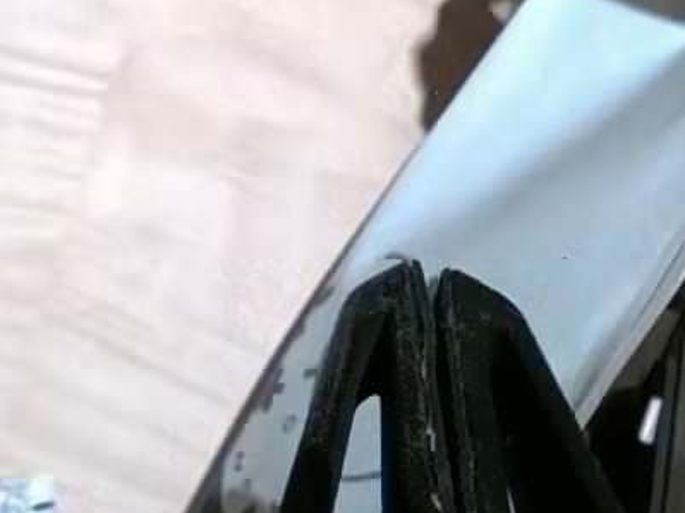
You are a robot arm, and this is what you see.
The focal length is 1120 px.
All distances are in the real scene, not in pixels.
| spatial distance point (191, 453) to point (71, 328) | 0.049 m |
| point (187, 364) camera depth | 0.323 m |
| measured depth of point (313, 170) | 0.352 m |
